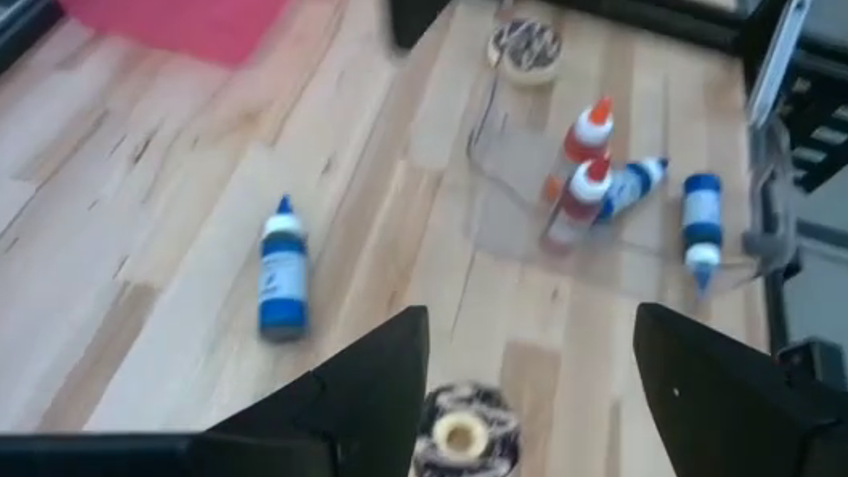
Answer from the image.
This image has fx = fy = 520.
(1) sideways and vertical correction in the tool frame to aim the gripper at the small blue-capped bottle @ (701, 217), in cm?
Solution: right: 18.0; down: 9.0
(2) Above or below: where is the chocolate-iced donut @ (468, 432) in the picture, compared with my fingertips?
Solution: below
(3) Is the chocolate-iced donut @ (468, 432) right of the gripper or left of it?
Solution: left
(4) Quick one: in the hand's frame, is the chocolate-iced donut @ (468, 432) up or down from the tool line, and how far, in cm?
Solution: down: 19.0
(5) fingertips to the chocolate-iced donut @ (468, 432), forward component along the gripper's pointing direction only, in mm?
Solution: 189
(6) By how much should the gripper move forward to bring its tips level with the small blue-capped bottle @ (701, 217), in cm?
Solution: 35.6
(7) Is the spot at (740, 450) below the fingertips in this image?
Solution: yes
